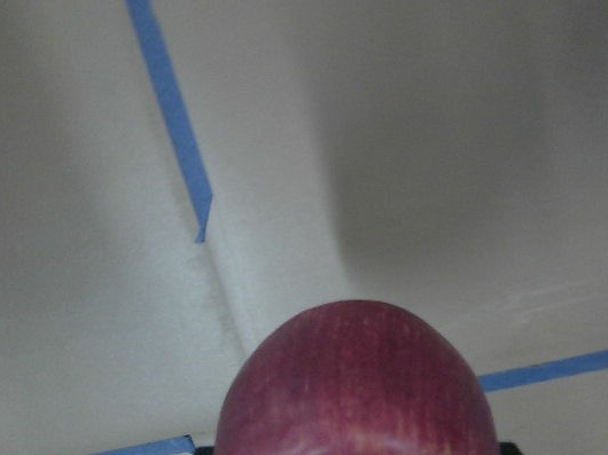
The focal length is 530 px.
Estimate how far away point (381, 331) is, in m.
0.127
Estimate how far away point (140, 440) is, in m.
0.274
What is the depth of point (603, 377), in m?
0.245
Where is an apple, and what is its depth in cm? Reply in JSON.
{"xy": [355, 444], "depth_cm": 10.5}
